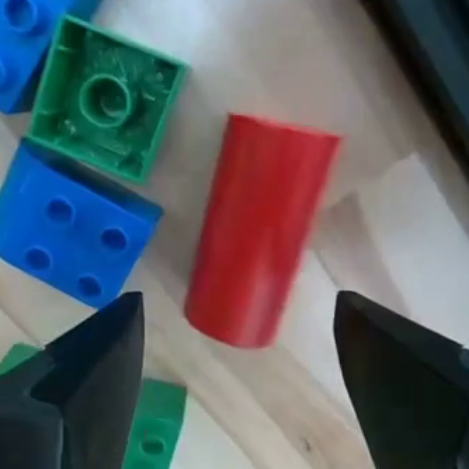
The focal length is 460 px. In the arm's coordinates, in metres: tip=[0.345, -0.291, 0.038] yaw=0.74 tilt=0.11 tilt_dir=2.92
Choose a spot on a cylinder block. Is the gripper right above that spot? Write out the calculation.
Cylinder block: at (259, 226)
Where the gripper would land: (237, 294)
Gap right in the picture ≈ 0.005 m
Gap up in the picture ≈ 0.019 m
Picture right, in the arm's axes = (cos(yaw), sin(yaw)) = (cos(0.74), sin(0.74)) = (0.738, 0.674)
Picture up, in the arm's axes = (-sin(yaw), cos(yaw)) = (-0.674, 0.738)
Move = gap right * picture right + gap up * picture up = 0.005 * (0.738, 0.674) + 0.019 * (-0.674, 0.738) = (-0.009, 0.017) m
Goal = tip + move = (0.345, -0.291) + (-0.009, 0.017) = (0.336, -0.274) m
Distance to move = sqrt((-0.009)^2 + 0.017^2) = 0.019 m
Lined up (within 0.02 m)? 0.019 < 0.02, so yes
